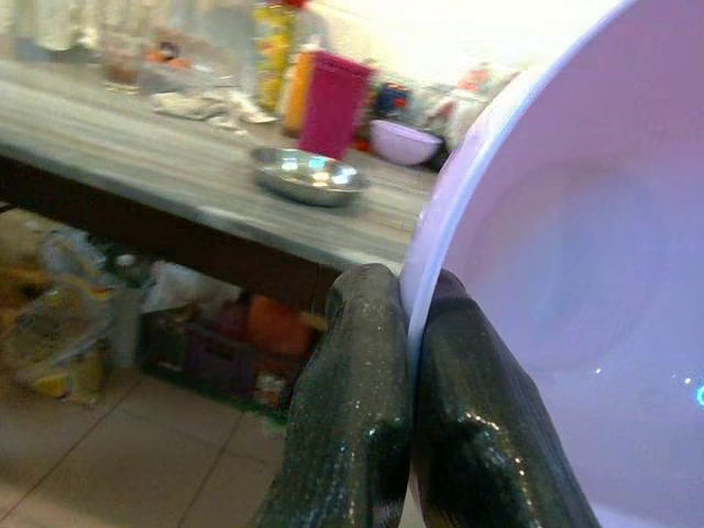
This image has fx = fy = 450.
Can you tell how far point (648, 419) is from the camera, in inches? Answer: The depth is 5.4 in.
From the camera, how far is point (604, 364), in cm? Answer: The camera is 13.7 cm from point (604, 364).
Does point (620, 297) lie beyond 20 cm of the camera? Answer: nope
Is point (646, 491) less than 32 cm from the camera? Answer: yep
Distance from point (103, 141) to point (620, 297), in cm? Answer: I'd say 57.4 cm.
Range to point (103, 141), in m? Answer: Roughly 0.534 m from the viewpoint.
